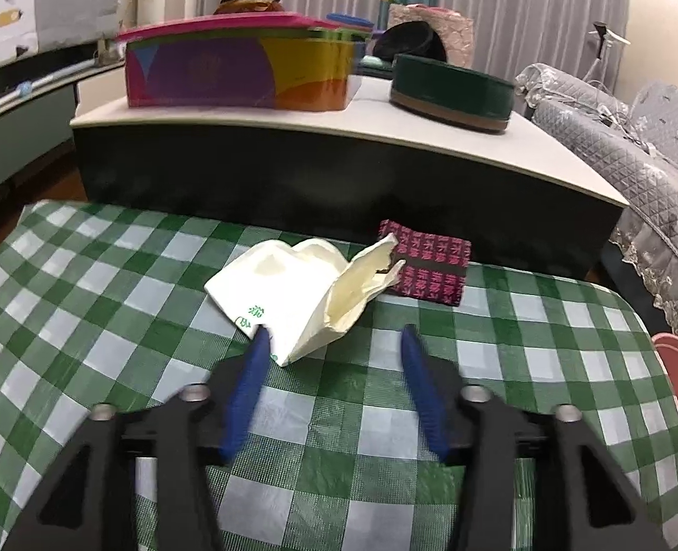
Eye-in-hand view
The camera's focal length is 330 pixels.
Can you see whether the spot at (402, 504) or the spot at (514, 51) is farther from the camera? the spot at (514, 51)
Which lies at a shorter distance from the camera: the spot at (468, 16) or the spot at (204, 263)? the spot at (204, 263)
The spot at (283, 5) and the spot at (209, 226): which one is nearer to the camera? the spot at (209, 226)
